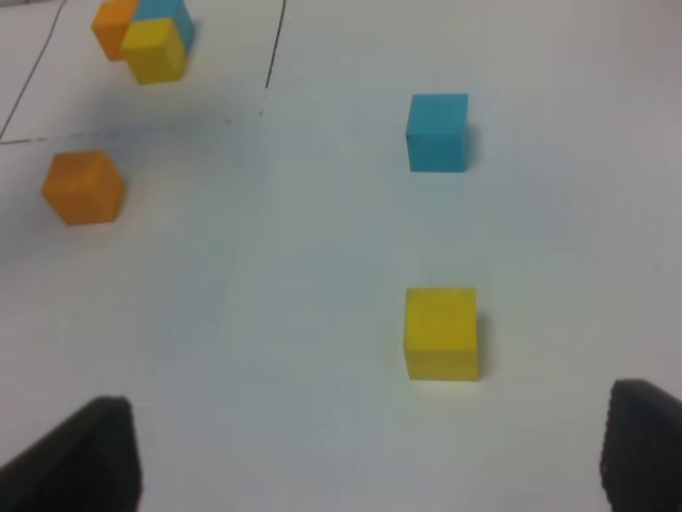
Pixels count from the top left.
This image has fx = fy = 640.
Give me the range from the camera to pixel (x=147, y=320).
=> Roughly 442 millimetres
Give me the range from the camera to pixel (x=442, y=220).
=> Roughly 445 millimetres
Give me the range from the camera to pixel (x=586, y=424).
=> Roughly 345 millimetres
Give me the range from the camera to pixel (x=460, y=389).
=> Roughly 369 millimetres
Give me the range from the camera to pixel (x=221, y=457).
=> Roughly 373 millimetres
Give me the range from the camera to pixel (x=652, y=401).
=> Roughly 105 millimetres
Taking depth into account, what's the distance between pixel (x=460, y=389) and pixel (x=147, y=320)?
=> Roughly 216 millimetres
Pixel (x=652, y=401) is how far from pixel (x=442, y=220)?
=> Roughly 344 millimetres
